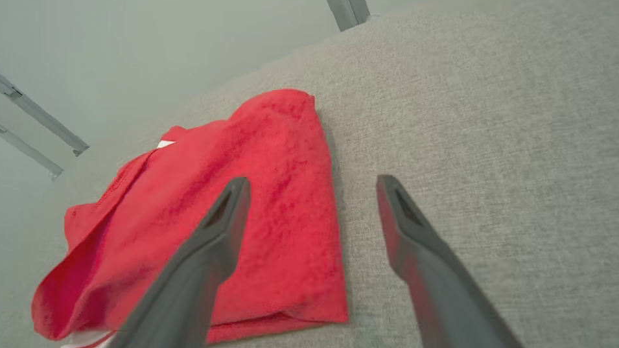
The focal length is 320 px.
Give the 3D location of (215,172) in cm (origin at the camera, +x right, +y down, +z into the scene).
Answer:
(-5.8, -0.1, 19.7)

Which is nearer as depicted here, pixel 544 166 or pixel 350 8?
pixel 544 166

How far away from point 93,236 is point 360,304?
19.1 cm

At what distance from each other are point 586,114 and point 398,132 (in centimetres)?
9.6

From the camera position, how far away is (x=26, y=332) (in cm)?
28.6

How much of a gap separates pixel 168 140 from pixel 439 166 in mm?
247

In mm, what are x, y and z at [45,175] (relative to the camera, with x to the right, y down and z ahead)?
(-855, 7, 994)

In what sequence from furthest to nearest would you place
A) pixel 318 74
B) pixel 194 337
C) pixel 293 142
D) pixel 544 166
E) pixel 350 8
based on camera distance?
pixel 350 8, pixel 318 74, pixel 293 142, pixel 544 166, pixel 194 337

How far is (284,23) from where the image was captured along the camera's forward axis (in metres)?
0.685

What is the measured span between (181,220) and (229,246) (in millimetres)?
120

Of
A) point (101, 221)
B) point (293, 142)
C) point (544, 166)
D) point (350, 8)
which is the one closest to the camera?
point (544, 166)

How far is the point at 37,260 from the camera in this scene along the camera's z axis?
14.19 inches

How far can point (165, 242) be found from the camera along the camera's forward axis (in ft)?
0.608

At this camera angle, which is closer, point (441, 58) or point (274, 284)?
point (274, 284)

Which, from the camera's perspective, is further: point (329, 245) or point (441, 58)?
point (441, 58)

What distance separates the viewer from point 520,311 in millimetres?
127

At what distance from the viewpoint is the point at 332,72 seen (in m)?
0.304

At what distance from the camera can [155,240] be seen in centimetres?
18.9

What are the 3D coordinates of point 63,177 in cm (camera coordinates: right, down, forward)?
(-42.5, 0.7, 53.5)

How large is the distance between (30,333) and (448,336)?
0.376 metres

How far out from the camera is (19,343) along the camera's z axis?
0.282m

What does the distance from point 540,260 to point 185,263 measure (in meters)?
0.138

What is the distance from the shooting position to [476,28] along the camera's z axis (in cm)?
24.5
